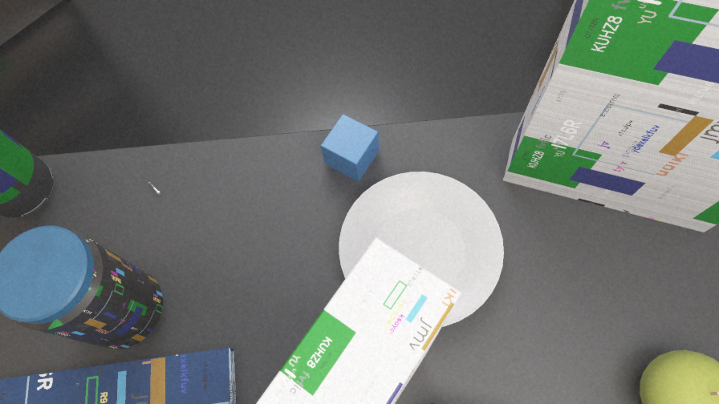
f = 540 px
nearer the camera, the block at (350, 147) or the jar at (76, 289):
jar
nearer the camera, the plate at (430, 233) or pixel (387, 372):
pixel (387, 372)
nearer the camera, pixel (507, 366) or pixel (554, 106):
pixel (554, 106)
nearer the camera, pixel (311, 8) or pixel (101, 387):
pixel (101, 387)
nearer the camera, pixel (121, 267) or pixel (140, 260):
pixel (121, 267)
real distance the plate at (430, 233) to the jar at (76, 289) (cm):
33
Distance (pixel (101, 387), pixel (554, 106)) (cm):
49
